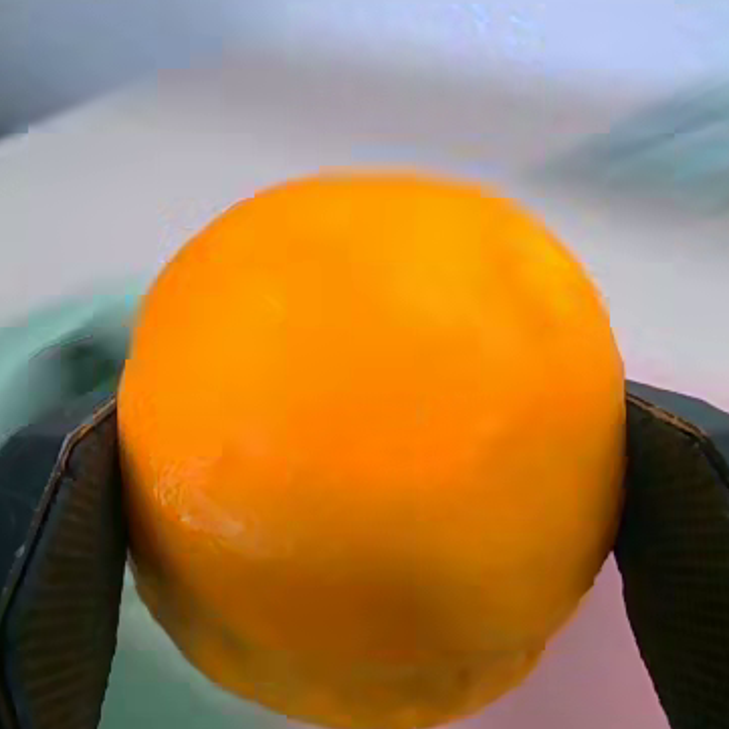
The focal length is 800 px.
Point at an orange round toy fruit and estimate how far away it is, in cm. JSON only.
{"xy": [370, 400], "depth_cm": 7.5}
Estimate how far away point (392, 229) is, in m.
0.084
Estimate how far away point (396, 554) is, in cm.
7.3
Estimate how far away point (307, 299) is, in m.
0.080
